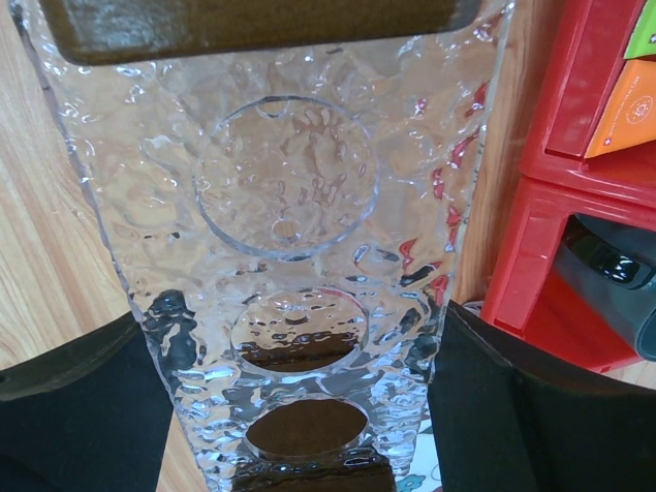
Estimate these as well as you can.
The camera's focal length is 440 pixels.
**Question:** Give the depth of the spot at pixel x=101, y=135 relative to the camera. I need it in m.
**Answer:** 0.061

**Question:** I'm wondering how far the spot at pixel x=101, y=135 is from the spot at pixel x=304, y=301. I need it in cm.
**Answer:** 4.6

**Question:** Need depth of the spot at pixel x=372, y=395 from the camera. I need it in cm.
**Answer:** 10.7

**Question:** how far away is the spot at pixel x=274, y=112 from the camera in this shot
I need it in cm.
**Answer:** 6.3

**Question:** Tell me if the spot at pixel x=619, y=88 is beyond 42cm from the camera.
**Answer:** no

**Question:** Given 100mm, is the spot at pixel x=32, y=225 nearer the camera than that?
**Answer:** no

